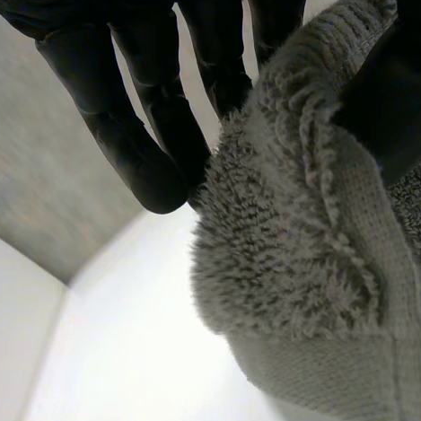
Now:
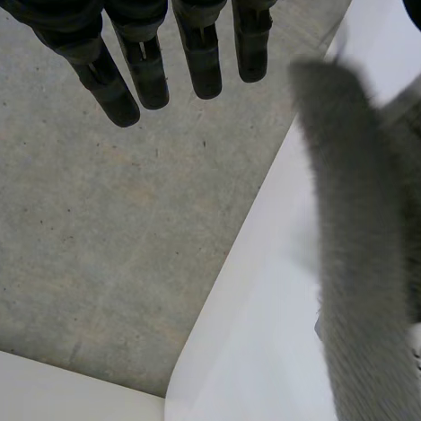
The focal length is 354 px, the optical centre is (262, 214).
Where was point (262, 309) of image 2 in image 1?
[166, 236]
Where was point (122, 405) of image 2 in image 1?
[35, 277]
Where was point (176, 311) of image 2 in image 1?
[102, 225]
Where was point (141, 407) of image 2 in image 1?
[49, 284]
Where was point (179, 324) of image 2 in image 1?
[100, 236]
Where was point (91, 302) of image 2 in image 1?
[37, 193]
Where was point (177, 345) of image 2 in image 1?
[93, 251]
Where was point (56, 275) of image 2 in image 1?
[17, 162]
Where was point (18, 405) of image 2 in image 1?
out of view
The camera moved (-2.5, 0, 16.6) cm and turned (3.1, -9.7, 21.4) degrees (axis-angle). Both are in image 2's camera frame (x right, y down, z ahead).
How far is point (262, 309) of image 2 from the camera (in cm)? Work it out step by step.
In image 1: (166, 236)
Lens distortion: small
Without the rotation = (166, 236) rotated by (-3.1, 9.7, -21.4) degrees = (244, 276)
Shift in y = 276 − 309 = -33 px
Pixels from centre = 276 − 214 = 62 px
Depth = (focal length × move down − pixels from centre × move ahead) ÷ shift = (354 × 0 − 62 × 16.6) ÷ (-33) = (0 − 1029.2) ÷ (-33) = -1029.2 ÷ (-33) = 31.2 cm
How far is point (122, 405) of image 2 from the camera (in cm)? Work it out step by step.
In image 1: (35, 277)
Lens distortion: small
Without the rotation = (35, 277) rotated by (-3.1, 9.7, -21.4) degrees = (146, 354)
Shift in y = 354 − 405 = -51 px
Pixels from centre = 354 − 214 = 140 px
Depth = (focal length × move down − pixels from centre × move ahead) ÷ shift = (354 × 0 − 140 × 16.6) ÷ (-51) = (0 − 2324) ÷ (-51) = -2324 ÷ (-51) = 45.6 cm
